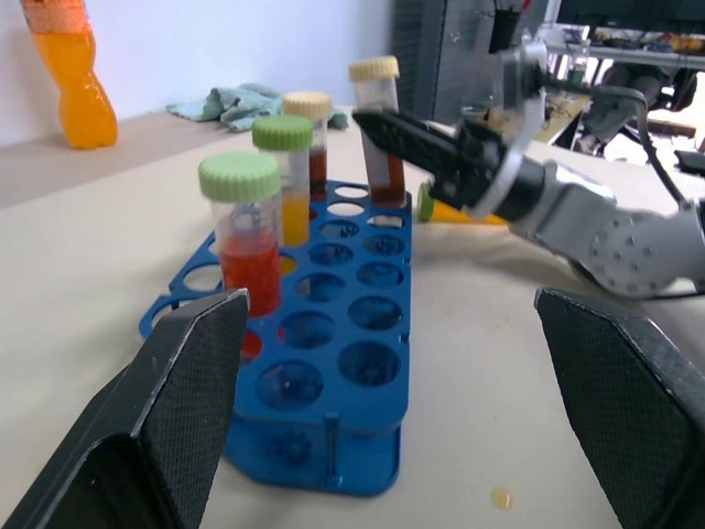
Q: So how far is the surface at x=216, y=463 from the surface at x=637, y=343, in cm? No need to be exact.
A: 7 cm.
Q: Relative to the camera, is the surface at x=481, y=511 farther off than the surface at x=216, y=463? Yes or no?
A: Yes.
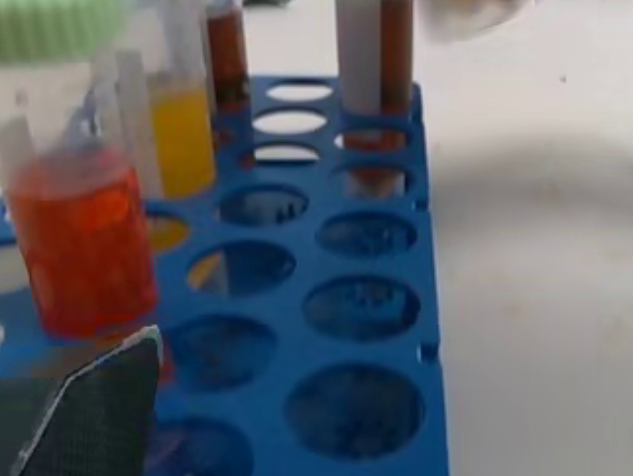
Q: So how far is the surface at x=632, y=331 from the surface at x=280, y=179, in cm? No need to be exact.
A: 12 cm.
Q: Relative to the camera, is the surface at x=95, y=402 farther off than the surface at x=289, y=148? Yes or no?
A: No.
